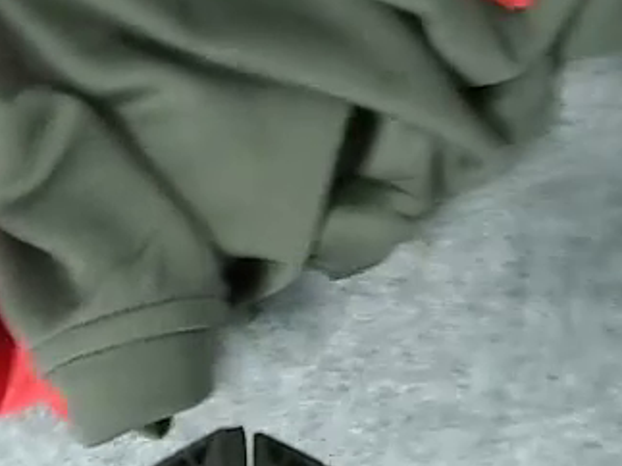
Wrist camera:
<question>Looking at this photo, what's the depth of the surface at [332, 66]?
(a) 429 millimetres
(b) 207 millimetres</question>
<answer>b</answer>
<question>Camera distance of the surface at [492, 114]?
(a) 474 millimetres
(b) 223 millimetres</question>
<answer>b</answer>
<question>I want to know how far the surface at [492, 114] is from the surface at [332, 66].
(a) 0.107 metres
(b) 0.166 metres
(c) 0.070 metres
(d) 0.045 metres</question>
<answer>d</answer>
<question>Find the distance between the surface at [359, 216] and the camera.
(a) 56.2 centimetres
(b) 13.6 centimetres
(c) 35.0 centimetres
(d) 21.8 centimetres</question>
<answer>d</answer>
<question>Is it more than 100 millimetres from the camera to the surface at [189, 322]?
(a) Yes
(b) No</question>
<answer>a</answer>
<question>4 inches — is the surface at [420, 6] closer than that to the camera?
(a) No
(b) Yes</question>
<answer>a</answer>
